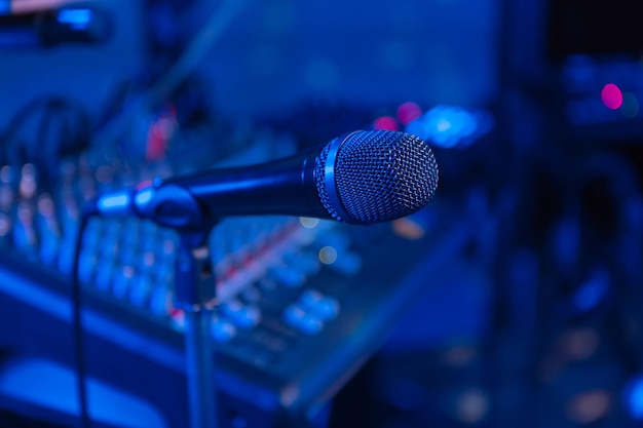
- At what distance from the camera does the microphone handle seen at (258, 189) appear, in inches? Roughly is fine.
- 24 in
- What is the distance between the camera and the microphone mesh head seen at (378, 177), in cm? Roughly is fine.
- 56 cm
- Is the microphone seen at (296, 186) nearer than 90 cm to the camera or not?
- Yes
